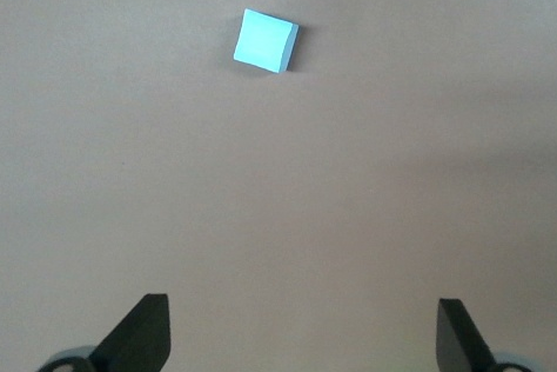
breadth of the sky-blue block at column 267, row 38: 6.4cm
